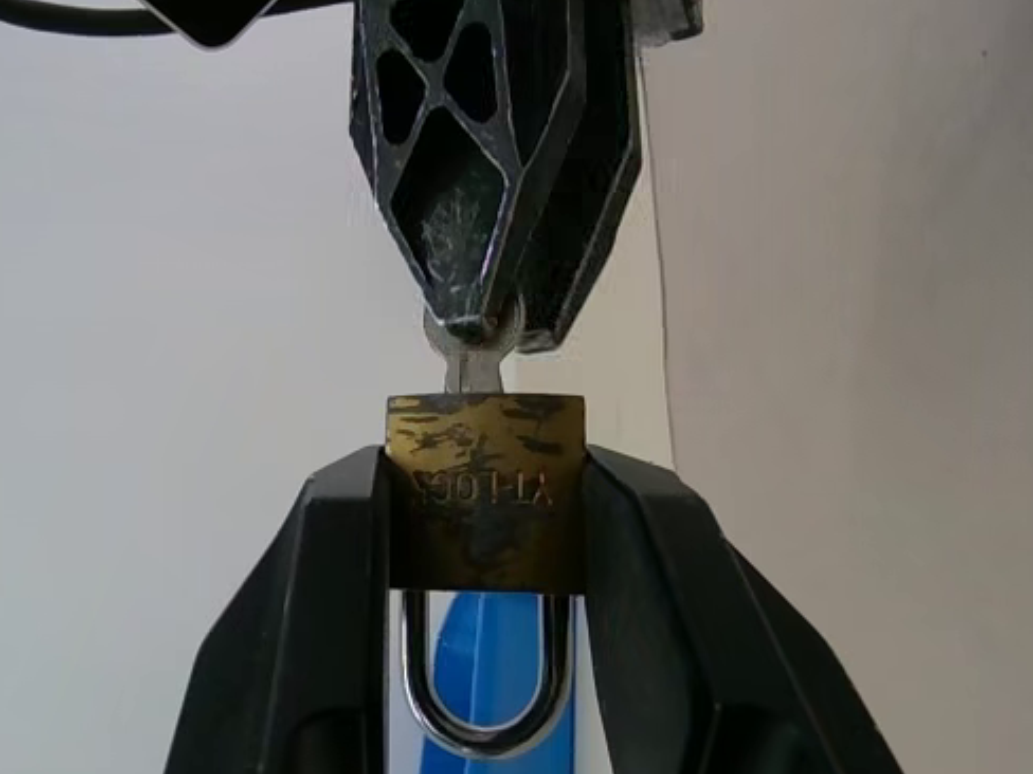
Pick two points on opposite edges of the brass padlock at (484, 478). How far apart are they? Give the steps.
True size ≈ 2.1 cm
Opposite edges: (484, 394), (484, 588)
Size in pixels = 588 - 394 = 194 px
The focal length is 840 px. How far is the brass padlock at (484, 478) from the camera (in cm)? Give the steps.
Distance = focal length × true size / size in pixels = 840 × 2.1 / 194 = 9.1 cm
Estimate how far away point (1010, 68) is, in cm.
19.4
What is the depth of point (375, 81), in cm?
9.8
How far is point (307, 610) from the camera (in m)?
0.066
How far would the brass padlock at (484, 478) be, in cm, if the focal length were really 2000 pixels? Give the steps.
Distance = focal length × true size / size in pixels = 2000 × 2.1 / 194 = 21.6 cm
